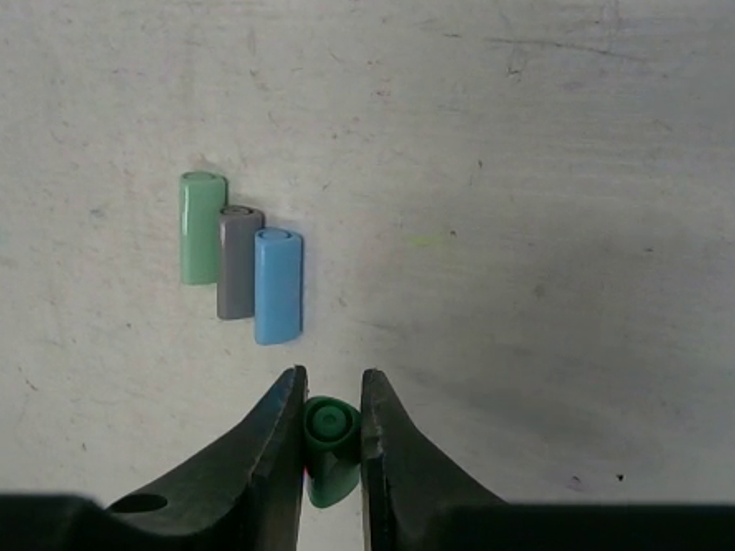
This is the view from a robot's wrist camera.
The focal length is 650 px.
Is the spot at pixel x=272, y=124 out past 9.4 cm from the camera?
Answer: Yes.
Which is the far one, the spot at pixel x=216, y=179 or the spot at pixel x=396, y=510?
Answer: The spot at pixel x=216, y=179.
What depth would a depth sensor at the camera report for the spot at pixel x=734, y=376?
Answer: 13 cm.
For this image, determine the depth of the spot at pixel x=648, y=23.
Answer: 12 cm.
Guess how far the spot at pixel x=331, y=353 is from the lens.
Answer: 18 cm.
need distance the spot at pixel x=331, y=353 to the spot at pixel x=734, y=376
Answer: 10 cm.
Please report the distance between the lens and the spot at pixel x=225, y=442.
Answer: 10 cm.
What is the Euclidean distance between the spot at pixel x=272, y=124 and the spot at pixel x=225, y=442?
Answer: 9 cm.
